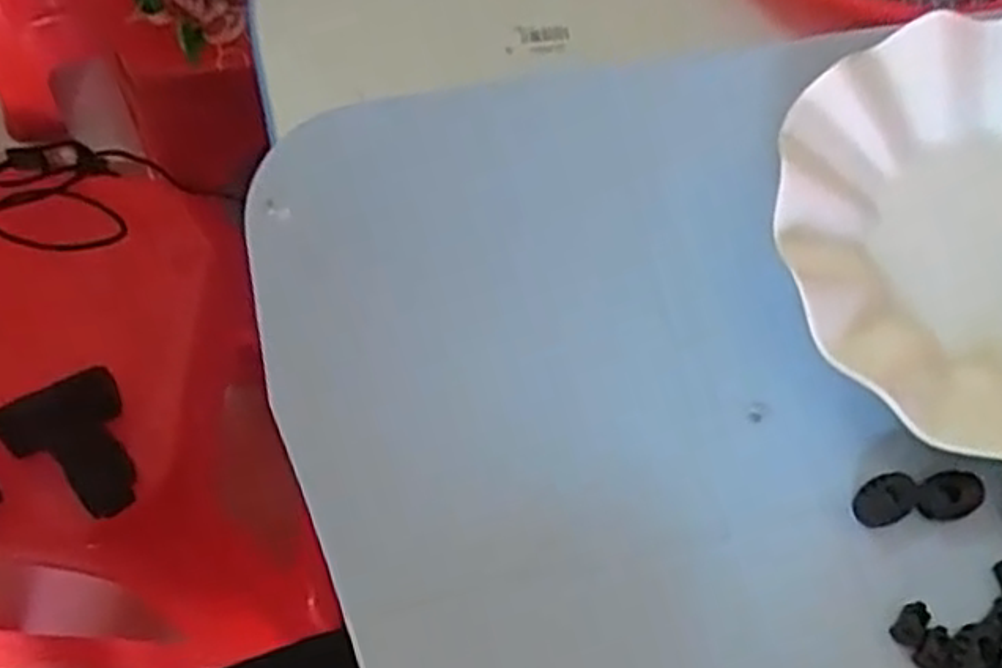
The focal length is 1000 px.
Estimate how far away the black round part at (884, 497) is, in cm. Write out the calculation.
Edges: (852, 500), (916, 500)
Real size ≈ 2.3 cm
Apparent size = 916 − 852 = 64 px
Depth = focal length × real size ÷ apparent size = 1000 × 2.3 ÷ 64 = 35.9 cm
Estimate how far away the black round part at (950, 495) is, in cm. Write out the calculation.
Edges: (916, 495), (985, 495)
Real size ≈ 2.4 cm
Apparent size = 985 − 916 = 69 px
Depth = focal length × real size ÷ apparent size = 1000 × 2.4 ÷ 69 = 34.8 cm
